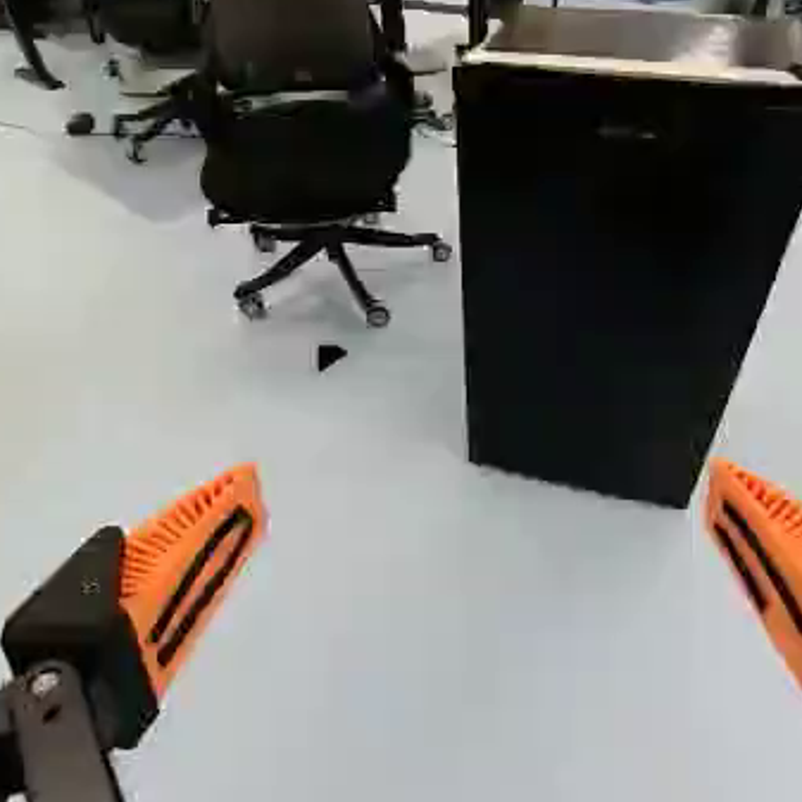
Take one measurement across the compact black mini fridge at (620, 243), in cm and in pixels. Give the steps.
Actual span: about 45.0 cm
Endpoints: (459, 207), (775, 278)
Apparent span = sqrt((775 - 459)^2 + (278 - 207)^2) = 324 px
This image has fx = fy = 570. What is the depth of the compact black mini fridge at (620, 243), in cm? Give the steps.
Depth = focal length * actual span / apparent span = 570 * 45.0 / 324 = 79.2 cm
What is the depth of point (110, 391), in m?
1.39
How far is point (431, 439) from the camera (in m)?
1.26
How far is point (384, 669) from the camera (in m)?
0.90
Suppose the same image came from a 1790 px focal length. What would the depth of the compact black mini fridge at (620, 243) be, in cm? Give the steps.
Depth = focal length * actual span / apparent span = 1790 * 45.0 / 324 = 248.6 cm
